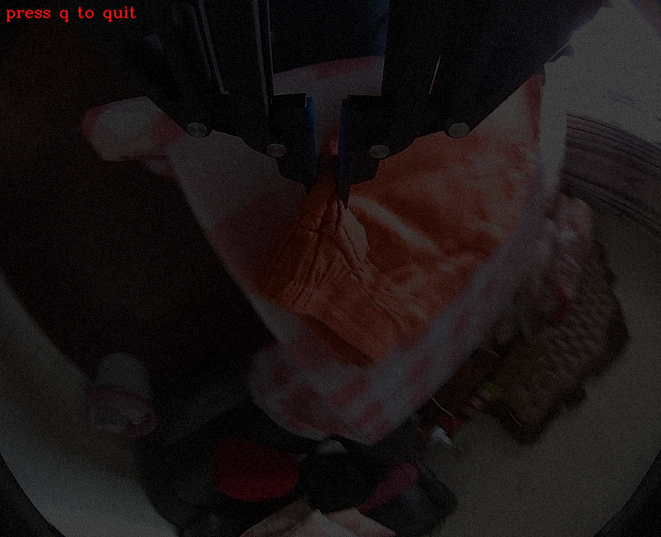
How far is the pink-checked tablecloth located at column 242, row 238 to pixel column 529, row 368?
169.9 centimeters.
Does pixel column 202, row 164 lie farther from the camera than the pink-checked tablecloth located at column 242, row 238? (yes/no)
No.
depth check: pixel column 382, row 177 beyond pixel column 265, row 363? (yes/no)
No.
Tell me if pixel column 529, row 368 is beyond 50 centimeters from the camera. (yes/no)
Yes.
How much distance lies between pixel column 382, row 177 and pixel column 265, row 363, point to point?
55.3 centimeters.
